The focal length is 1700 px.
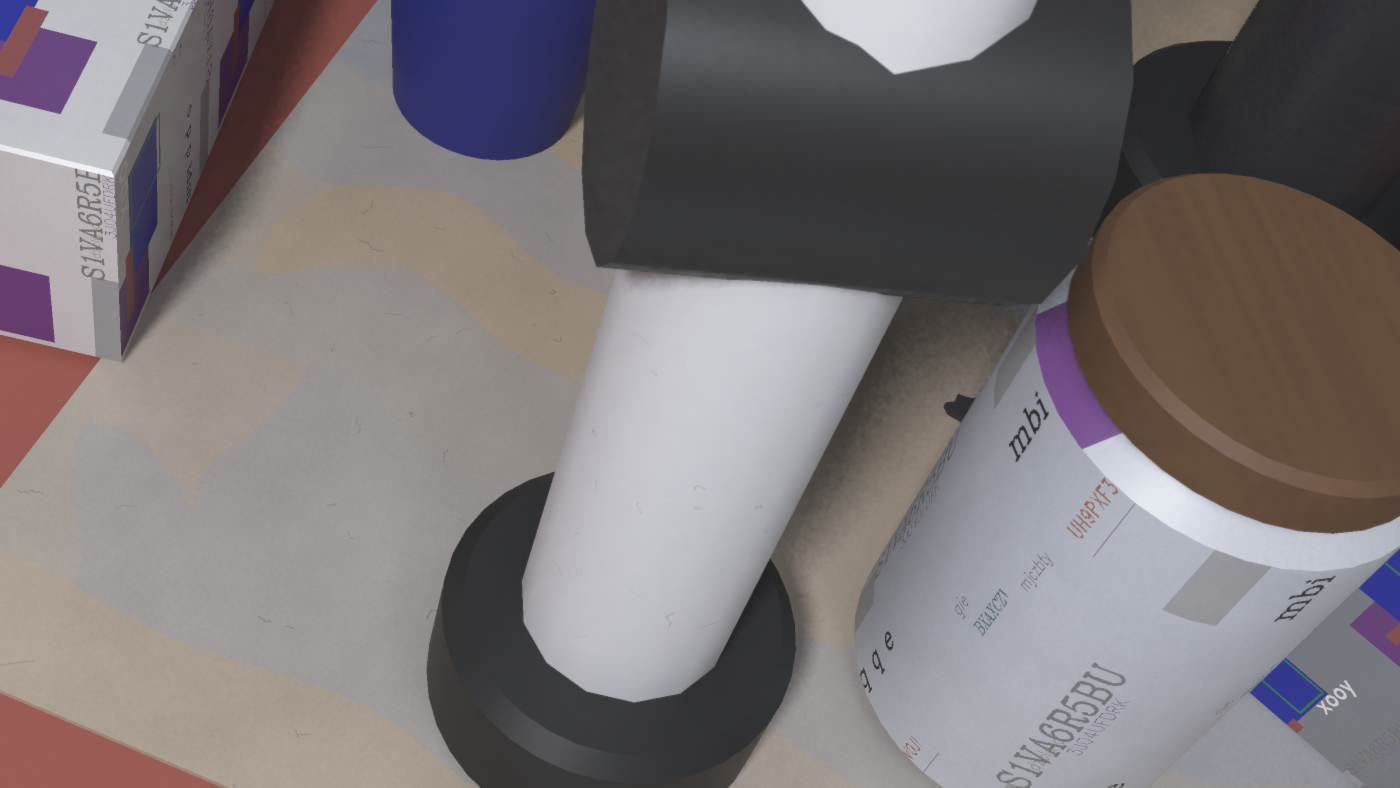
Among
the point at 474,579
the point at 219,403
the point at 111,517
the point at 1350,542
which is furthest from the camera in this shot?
the point at 219,403

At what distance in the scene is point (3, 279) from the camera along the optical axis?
0.379 m

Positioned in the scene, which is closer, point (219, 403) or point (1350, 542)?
point (1350, 542)

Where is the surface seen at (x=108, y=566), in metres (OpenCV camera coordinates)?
(-0.127, 0.037, 0.366)

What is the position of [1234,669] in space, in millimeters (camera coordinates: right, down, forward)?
(102, 52, 323)

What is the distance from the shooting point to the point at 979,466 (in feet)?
1.086

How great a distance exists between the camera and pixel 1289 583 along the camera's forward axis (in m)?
0.297

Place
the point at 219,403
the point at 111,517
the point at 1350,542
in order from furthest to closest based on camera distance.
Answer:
the point at 219,403 → the point at 111,517 → the point at 1350,542

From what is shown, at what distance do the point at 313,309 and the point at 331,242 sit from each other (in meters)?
0.023

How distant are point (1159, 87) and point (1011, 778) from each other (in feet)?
0.761

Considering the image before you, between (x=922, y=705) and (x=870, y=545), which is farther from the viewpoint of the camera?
(x=870, y=545)

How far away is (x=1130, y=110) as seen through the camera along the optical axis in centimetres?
49.2

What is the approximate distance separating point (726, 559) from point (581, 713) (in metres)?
0.055

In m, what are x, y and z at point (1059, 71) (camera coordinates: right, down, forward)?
(0.046, -0.041, 0.217)

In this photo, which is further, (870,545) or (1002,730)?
(870,545)

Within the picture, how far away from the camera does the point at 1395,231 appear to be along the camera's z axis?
0.487 metres

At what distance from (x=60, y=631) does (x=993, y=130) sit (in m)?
0.235

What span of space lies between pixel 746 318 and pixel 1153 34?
37.9 centimetres

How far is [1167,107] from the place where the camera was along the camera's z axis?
0.497 m

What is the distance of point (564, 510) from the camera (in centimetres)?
30.9

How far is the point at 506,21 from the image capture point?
42.1cm

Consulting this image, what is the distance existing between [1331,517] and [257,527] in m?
0.226

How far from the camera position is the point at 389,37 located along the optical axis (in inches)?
19.18
